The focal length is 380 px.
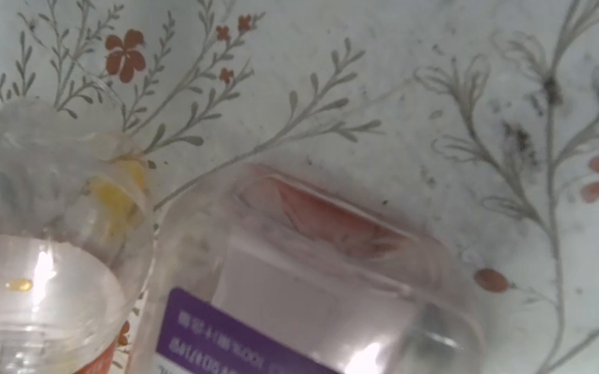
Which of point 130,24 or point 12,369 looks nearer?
point 12,369

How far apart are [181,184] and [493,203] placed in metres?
0.086

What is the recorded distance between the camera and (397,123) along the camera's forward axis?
0.321 ft

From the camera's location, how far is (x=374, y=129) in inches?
3.90

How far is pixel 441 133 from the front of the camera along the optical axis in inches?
3.80

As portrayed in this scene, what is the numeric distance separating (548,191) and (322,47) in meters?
0.063

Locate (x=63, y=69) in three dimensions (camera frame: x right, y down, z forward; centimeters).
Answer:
(-7.5, -3.5, 11.4)

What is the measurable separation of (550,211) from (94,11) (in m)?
0.132

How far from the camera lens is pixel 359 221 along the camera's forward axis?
0.103 metres

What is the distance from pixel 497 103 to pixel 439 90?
1.3cm

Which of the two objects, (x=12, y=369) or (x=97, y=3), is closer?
(x=12, y=369)

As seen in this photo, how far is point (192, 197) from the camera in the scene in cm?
11.4

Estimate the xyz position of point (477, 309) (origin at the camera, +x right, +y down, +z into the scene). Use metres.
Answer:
(0.046, 0.031, 0.103)

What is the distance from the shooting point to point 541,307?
0.100 meters

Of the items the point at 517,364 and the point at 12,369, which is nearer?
the point at 12,369

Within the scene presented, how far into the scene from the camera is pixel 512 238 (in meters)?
0.098

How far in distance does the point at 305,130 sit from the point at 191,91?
35 millimetres

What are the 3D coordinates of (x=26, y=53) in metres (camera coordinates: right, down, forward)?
(-0.089, -0.041, 0.115)

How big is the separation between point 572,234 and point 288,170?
7.0cm

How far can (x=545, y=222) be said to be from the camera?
0.096 meters

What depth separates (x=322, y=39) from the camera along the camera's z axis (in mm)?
97
